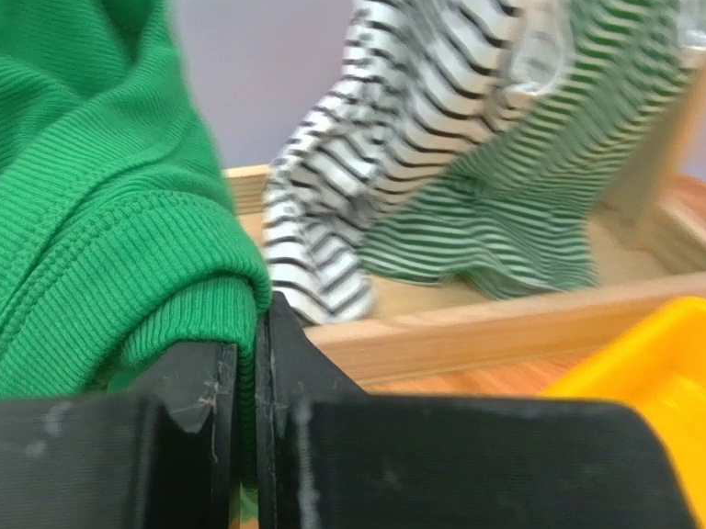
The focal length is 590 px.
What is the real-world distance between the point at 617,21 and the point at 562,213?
218 millimetres

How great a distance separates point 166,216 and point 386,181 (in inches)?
13.01

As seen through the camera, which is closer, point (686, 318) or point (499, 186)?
point (686, 318)

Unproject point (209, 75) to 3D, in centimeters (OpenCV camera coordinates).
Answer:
(-15.6, -20.5, 62.0)

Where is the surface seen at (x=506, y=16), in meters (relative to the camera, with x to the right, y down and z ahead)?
(0.076, -0.125, 0.310)

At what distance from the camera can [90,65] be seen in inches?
6.05

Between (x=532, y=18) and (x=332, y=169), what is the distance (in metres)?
0.198

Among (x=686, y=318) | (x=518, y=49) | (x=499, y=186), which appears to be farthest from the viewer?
(x=499, y=186)

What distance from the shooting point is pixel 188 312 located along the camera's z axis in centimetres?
11.0

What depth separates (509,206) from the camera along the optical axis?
552 mm

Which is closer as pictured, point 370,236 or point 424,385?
point 424,385

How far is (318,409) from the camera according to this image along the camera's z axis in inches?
1.40

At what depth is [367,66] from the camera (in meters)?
0.455

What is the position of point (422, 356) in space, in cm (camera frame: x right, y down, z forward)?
(4.8, 6.7, 45.0)

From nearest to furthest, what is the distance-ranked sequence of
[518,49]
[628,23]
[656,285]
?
1. [518,49]
2. [628,23]
3. [656,285]

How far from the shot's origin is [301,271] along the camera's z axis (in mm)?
463

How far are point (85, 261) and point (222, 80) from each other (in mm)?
568

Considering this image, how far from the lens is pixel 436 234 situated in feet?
1.746

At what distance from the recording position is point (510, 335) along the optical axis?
45.8 centimetres

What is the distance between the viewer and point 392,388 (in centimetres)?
45.1

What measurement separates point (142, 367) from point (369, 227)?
0.415 metres

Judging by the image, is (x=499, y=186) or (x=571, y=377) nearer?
(x=571, y=377)

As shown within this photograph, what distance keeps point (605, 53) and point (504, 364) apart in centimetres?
22.7
